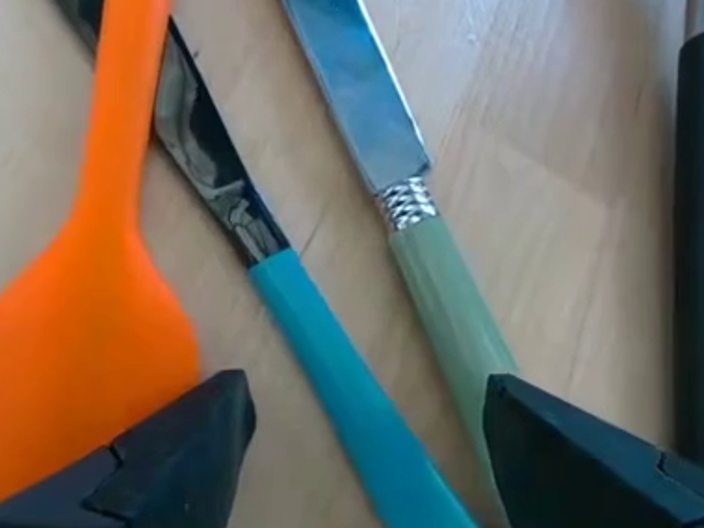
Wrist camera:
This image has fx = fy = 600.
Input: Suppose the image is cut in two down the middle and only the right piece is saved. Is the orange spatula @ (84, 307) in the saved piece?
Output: no
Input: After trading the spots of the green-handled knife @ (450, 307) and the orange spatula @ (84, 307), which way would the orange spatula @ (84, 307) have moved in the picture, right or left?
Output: right
